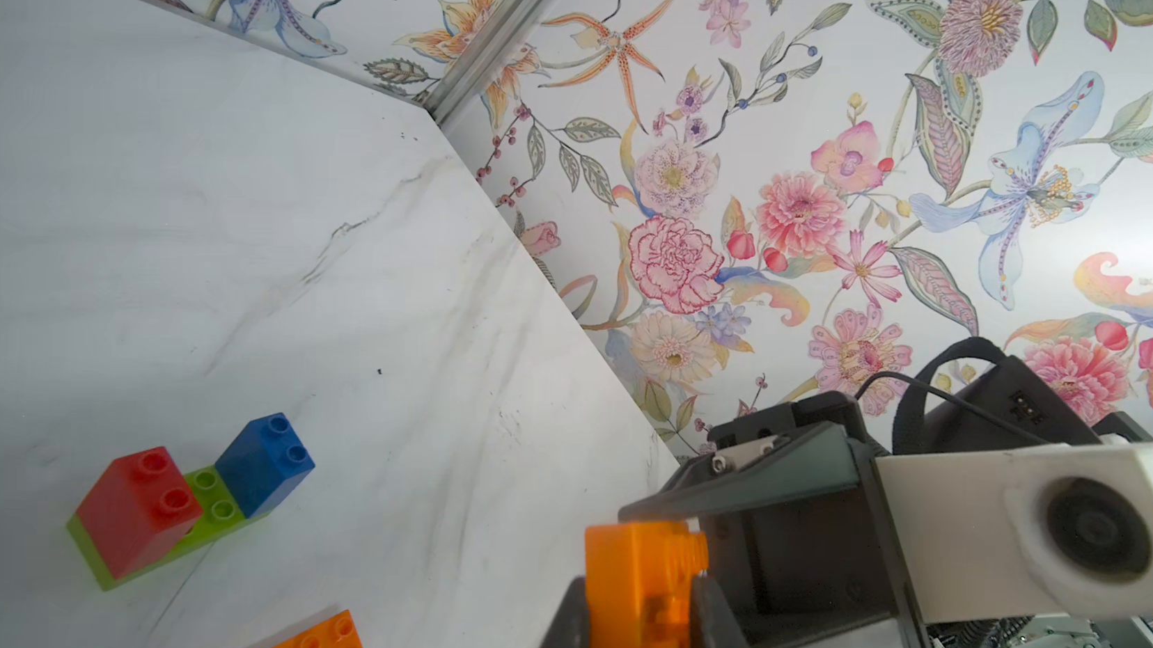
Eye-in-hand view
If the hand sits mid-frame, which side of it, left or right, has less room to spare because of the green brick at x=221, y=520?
Left.
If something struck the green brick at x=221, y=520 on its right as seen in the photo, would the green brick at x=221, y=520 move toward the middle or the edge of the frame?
The edge.
